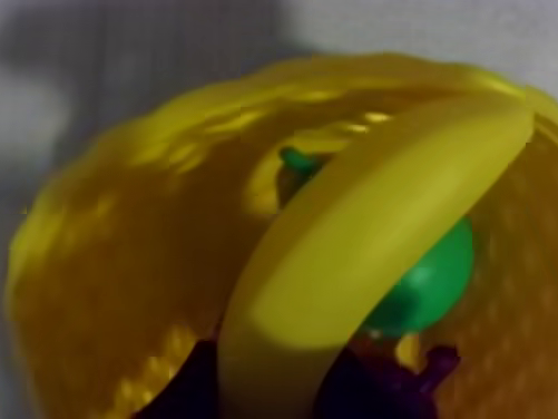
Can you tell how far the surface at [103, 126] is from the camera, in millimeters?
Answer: About 210 millimeters.
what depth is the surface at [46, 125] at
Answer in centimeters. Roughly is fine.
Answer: About 21 centimeters.
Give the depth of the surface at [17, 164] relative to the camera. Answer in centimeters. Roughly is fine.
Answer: About 21 centimeters.
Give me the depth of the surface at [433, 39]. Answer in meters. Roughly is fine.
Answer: About 0.21 meters.
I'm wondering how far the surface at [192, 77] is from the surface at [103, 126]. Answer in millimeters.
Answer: About 54 millimeters.
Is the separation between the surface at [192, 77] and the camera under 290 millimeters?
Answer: Yep.
